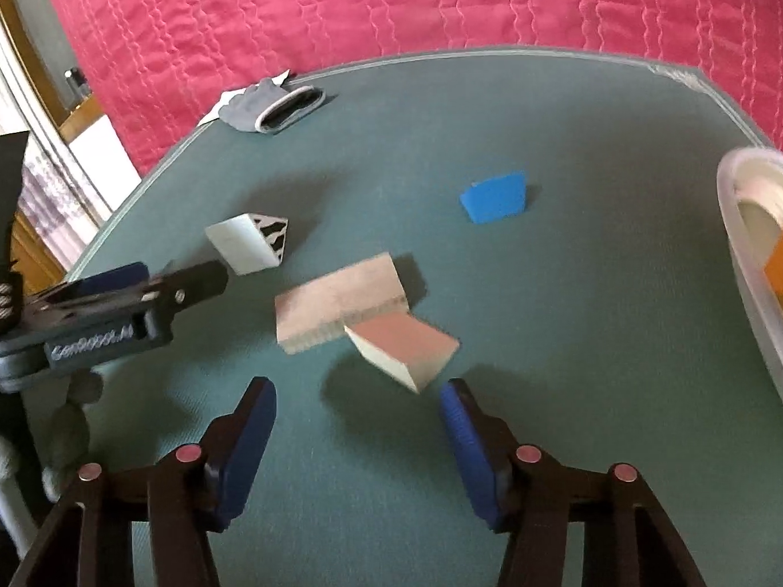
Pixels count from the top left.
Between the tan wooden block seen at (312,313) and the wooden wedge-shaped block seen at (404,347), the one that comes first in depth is the wooden wedge-shaped block.
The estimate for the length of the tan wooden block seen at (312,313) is 2 inches.
